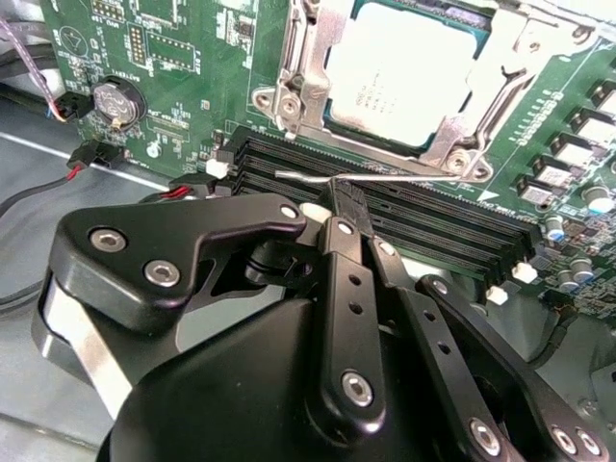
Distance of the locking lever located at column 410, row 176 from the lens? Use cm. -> 16.0 cm
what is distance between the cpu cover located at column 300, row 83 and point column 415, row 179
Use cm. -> 6.1 cm
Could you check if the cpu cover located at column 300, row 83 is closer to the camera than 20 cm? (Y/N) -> Y
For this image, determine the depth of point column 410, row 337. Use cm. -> 9.0 cm
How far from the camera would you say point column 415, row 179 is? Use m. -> 0.160 m
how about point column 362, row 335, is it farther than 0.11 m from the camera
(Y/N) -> N
